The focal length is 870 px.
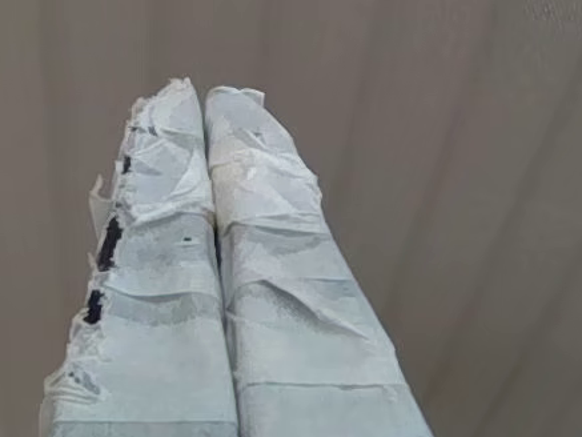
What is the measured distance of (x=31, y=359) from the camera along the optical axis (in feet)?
1.667

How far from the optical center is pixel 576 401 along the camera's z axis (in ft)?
1.956

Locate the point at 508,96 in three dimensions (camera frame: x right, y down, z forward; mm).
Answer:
(91, -53, 395)

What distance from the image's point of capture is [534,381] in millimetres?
573

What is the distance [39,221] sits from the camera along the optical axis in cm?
42.2

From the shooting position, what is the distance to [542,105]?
40.2 centimetres

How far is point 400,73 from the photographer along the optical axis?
37.9cm

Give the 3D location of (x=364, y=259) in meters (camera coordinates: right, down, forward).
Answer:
(0.035, 0.020, 0.469)

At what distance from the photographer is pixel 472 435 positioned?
617mm

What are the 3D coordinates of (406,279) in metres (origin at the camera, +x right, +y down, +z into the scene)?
(0.058, 0.031, 0.484)

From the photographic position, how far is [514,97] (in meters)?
0.397

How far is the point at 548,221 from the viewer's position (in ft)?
1.512
